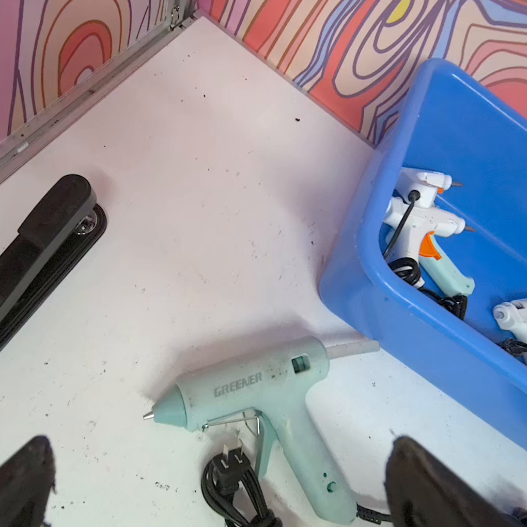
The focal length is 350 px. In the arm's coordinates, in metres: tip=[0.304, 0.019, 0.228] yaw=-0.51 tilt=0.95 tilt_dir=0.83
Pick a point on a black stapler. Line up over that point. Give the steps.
Black stapler: pixel (63, 225)
Going straight down, the gripper lands at: (138, 442)
Offset right in the picture ≈ -0.076 m
Offset up in the picture ≈ 0.143 m
Picture right, in the arm's axes = (cos(yaw), sin(yaw)) = (cos(-0.51), sin(-0.51)) = (0.873, -0.488)
Picture up, in the arm's axes = (-sin(yaw), cos(yaw)) = (0.488, 0.873)
Move = offset right · picture right + offset up · picture up = -0.076 · (0.873, -0.488) + 0.143 · (0.488, 0.873) = (0.003, 0.162) m
Target = tip + move = (0.304, 0.019) + (0.003, 0.162) = (0.307, 0.181) m
Distance to move = √(0.003² + 0.162²) = 0.162 m
Lined up before the move (within 0.02 m)? 0.162 ≥ 0.02, so no
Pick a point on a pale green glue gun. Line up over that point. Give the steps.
Pale green glue gun: pixel (263, 383)
Going straight down, the gripper lands at: (138, 442)
Offset right in the picture ≈ 0.097 m
Offset up in the picture ≈ 0.042 m
Picture right, in the arm's axes = (cos(yaw), sin(yaw)) = (cos(-0.51), sin(-0.51)) = (0.873, -0.488)
Picture up, in the arm's axes = (-sin(yaw), cos(yaw)) = (0.488, 0.873)
Move = offset right · picture right + offset up · picture up = 0.097 · (0.873, -0.488) + 0.042 · (0.488, 0.873) = (0.105, -0.011) m
Target = tip + move = (0.304, 0.019) + (0.105, -0.011) = (0.409, 0.008) m
Distance to move = √(0.105² + (-0.011)²) = 0.106 m
Lined up before the move (within 0.02 m)? 0.106 ≥ 0.02, so no
